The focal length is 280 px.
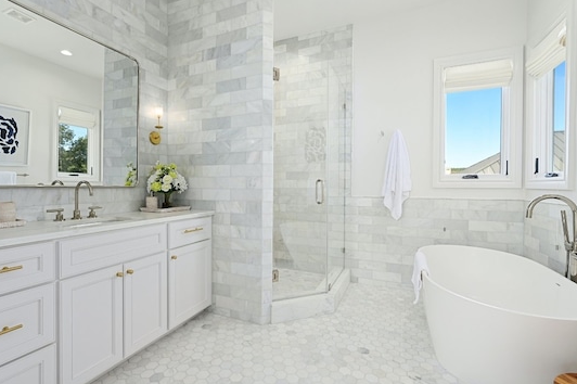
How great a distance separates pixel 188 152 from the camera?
2605 mm

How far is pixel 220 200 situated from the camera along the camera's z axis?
8.12 ft

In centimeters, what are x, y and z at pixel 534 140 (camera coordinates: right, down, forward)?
(222, -47, 262)

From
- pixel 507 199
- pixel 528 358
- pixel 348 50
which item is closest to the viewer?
pixel 528 358

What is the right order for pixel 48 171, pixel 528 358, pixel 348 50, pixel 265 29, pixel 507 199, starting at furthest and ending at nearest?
pixel 348 50, pixel 507 199, pixel 265 29, pixel 48 171, pixel 528 358

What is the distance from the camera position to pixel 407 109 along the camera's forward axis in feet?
10.3

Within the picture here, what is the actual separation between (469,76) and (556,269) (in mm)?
1936

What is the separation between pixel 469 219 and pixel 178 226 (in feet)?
9.15

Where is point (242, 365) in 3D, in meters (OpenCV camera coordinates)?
(-0.29, 1.09, 1.83)

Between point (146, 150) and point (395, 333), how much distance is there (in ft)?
8.43

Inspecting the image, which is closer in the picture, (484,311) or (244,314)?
(484,311)

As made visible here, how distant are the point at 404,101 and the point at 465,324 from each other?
231 cm

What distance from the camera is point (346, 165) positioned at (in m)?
3.42

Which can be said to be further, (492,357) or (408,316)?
(408,316)

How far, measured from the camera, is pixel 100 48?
207cm

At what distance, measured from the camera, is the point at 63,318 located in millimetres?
1382

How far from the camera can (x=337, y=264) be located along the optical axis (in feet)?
10.7

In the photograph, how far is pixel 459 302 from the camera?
1660mm

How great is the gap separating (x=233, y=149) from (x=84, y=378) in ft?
5.69

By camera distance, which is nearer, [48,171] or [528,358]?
[528,358]

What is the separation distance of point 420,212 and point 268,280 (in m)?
1.83

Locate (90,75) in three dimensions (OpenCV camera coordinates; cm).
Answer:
(-145, -85, 201)

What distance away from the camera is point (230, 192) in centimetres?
244
